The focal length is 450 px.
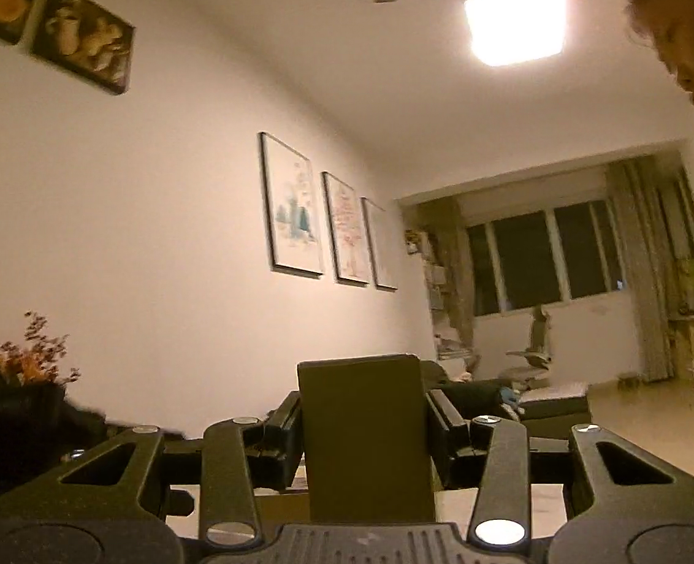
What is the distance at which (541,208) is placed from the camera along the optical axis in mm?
4895

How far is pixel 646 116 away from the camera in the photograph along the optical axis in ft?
10.852

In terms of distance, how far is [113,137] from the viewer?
1.332m

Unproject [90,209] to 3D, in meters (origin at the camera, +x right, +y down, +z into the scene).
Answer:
(-0.771, -0.220, 1.214)

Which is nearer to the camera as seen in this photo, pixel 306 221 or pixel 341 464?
pixel 341 464

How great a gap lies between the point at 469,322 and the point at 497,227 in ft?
3.798

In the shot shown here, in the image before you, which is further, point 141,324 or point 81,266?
point 141,324

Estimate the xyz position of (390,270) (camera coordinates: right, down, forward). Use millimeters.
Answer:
(351, -91, 3680)

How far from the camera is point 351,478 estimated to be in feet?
0.402

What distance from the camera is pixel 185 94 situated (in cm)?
172.6

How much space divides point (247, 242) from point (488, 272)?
3.706 m

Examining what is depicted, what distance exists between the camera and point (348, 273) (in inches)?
113.60

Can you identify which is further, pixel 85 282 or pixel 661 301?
pixel 661 301

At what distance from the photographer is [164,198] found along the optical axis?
1.526m

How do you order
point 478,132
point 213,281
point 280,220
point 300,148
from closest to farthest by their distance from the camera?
1. point 213,281
2. point 280,220
3. point 300,148
4. point 478,132

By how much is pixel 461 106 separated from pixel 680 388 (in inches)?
128.86

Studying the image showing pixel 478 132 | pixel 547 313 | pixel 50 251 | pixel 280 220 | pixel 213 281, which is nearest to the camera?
pixel 50 251

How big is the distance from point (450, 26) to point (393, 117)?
1007mm

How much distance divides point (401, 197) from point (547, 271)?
1.960 meters

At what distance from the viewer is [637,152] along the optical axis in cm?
355.3

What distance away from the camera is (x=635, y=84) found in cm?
289.3

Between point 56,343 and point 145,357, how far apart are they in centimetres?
37.6

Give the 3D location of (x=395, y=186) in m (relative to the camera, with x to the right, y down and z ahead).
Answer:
(0.444, -0.883, 4.158)
